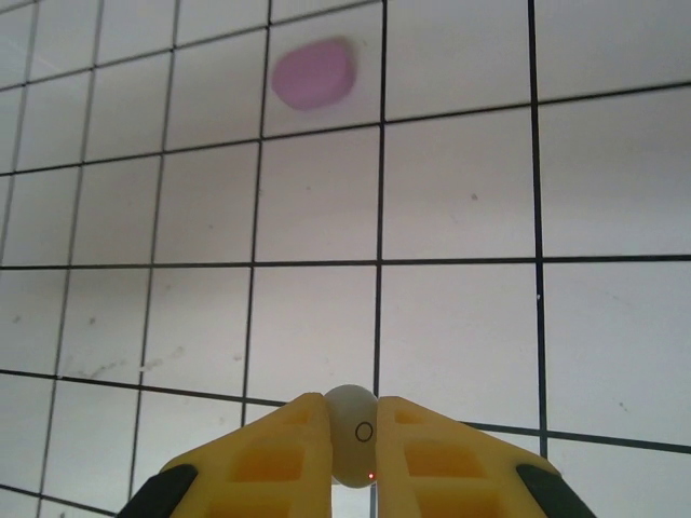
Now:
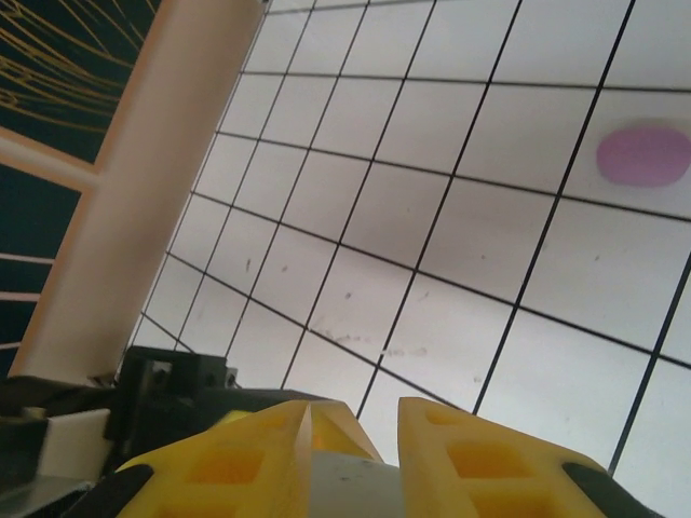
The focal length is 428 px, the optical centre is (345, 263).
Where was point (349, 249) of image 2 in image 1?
[81, 269]
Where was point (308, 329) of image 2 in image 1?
[58, 378]
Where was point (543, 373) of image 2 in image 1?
[294, 324]
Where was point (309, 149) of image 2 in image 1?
[13, 173]
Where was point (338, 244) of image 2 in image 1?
[68, 268]
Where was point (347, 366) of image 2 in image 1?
[109, 401]
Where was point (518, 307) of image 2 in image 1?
[254, 264]
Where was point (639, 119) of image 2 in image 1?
[308, 45]
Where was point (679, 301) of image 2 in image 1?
[383, 203]
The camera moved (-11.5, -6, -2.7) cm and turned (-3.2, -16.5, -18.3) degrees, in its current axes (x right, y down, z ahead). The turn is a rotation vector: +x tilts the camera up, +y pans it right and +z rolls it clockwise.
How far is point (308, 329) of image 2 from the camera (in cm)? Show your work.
Same point in image 1: (58, 378)
Lens distortion: small
Corrected for the turn = (58, 378) rotated by (3.2, 16.5, 18.3) degrees = (197, 275)
Shift in x = 197 - 308 = -111 px
Pixels from centre = 197 - 345 = -148 px
Depth = (focal length · move right - pixels from centre · move ahead) / shift = (428 · (-11.5) - (-148) · (-2.7)) / (-111) = (-4922 - 399.6) / (-111) = -5321.6 / (-111) = 47.9 cm
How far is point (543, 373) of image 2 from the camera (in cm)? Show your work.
Same point in image 1: (294, 324)
Lens distortion: small
Corrected for the turn = (294, 324) rotated by (3.2, 16.5, 18.3) degrees = (403, 301)
Shift in x = 403 - 543 = -140 px
Pixels from centre = 403 - 345 = 58 px
Depth = (focal length · move right - pixels from centre · move ahead) / shift = (428 · (-11.5) - 58 · (-2.7)) / (-140) = (-4922 - (-156.6)) / (-140) = -4765.4 / (-140) = 34.0 cm
